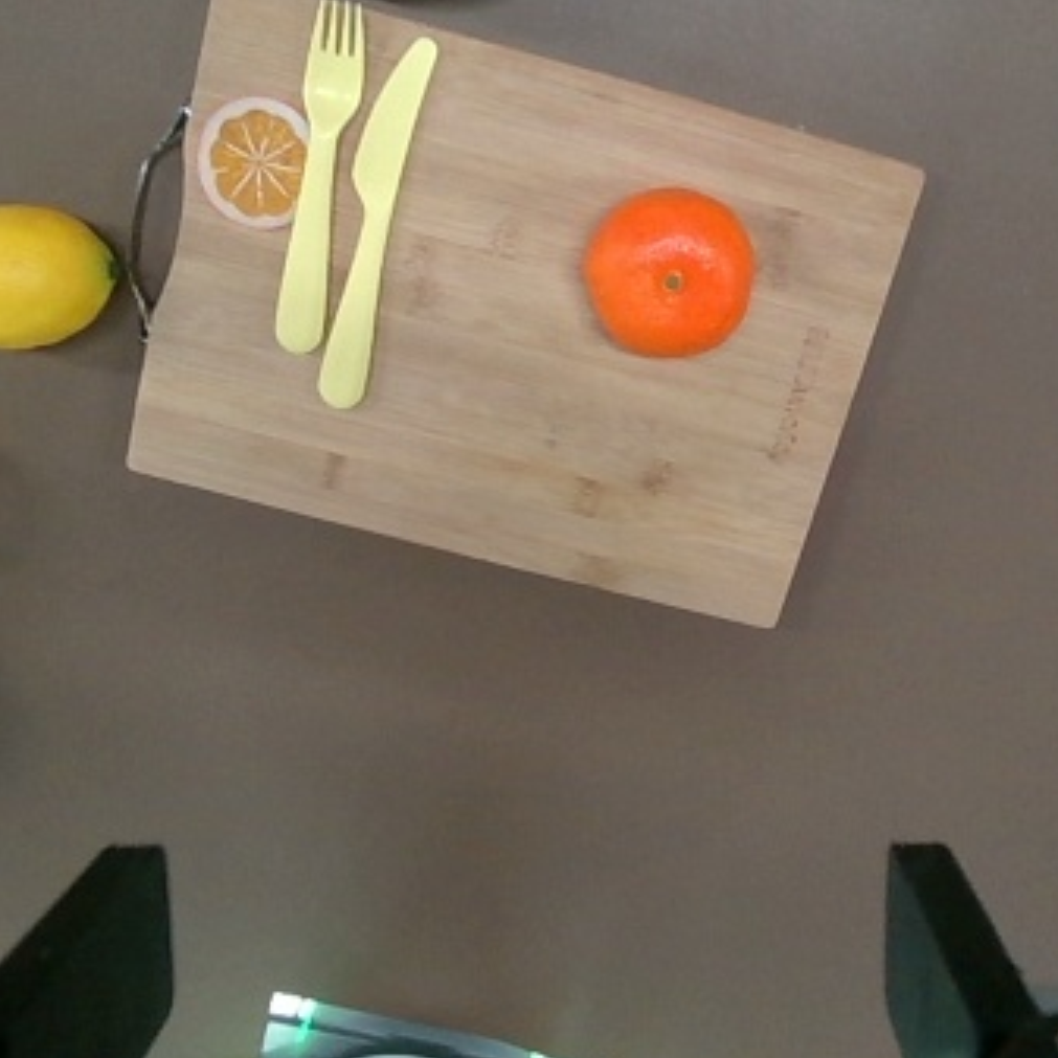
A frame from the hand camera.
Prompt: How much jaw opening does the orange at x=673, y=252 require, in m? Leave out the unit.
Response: 0.071

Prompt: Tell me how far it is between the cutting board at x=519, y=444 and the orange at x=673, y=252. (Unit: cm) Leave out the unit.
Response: 13.5

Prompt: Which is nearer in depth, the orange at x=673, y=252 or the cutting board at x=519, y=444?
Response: orange

